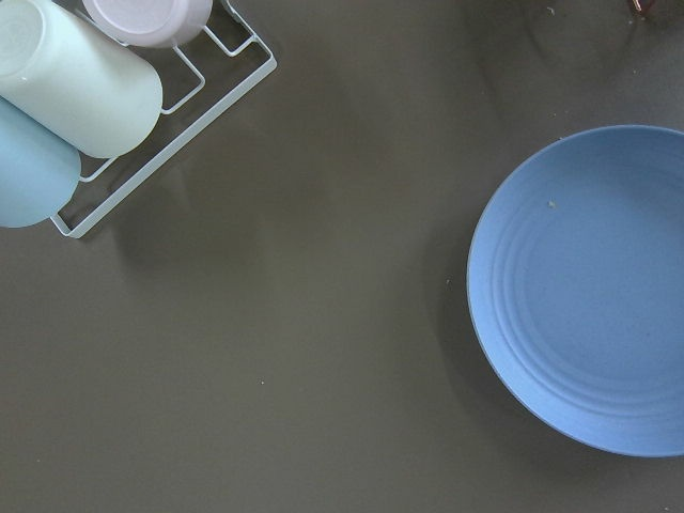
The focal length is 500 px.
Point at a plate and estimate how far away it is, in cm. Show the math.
Location: (575, 261)
Endpoints: (575, 135), (575, 438)
Span in pixels = 438 - 135 = 303 px
True span ~ 20.9 cm
Distance from the camera = focal length * true span / span in pixels = 500 * 20.9 / 303 = 34.5 cm
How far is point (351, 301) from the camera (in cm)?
38.6
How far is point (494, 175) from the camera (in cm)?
38.5
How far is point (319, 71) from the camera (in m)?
0.413
